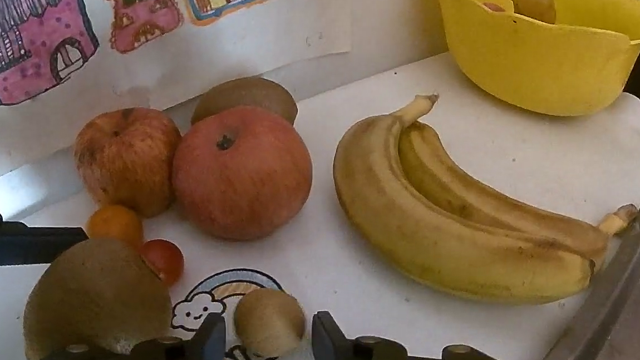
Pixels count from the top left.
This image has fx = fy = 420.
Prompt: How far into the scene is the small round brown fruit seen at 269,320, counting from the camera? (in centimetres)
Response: ~14.2 cm

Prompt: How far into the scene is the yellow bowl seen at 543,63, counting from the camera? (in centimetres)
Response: ~22.2 cm

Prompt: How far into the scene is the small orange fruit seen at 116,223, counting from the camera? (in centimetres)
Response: ~20.5 cm

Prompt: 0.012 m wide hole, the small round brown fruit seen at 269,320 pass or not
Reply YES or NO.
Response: NO

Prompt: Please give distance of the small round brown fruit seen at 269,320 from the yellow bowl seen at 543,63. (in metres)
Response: ~0.247 m

